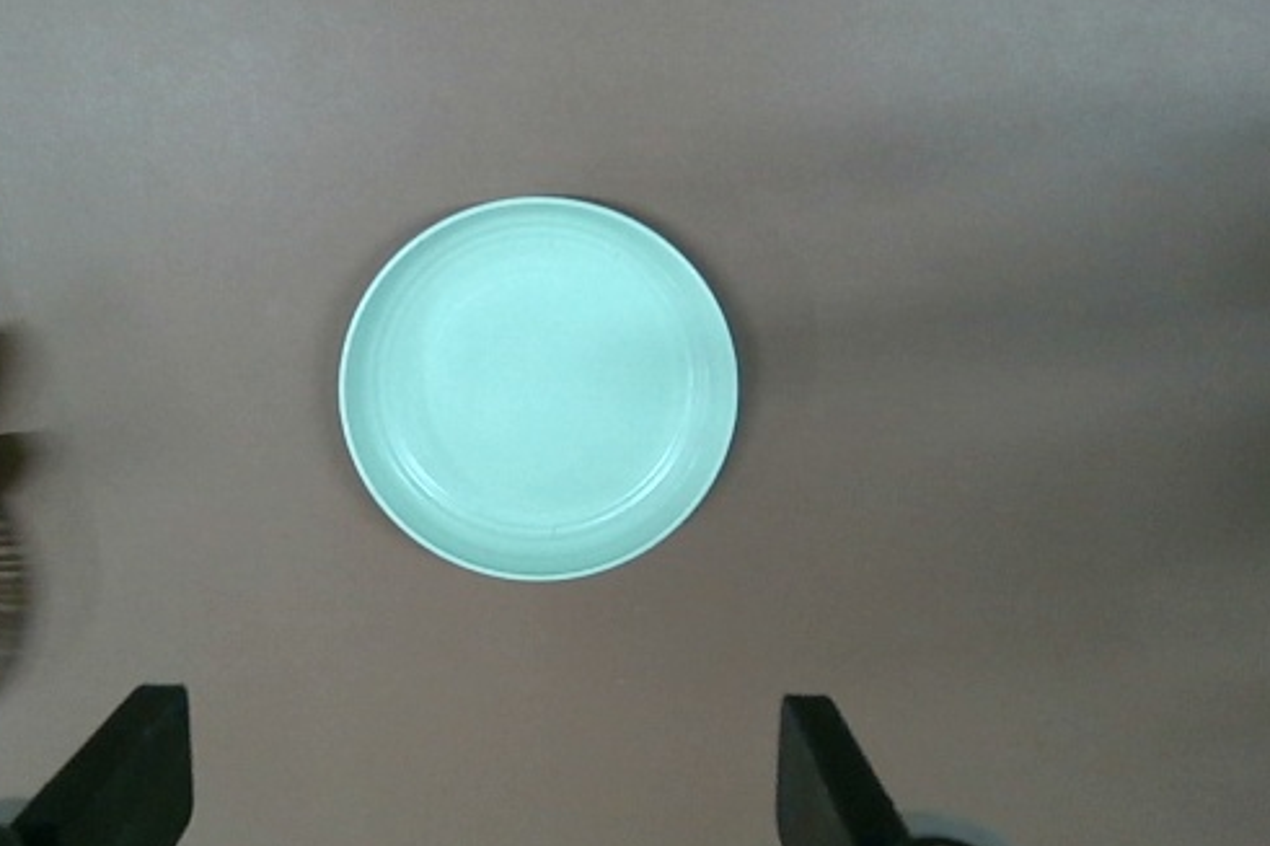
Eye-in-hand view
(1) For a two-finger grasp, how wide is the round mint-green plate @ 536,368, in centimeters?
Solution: 19.9 cm.
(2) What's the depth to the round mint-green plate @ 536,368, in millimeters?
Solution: 516 mm.
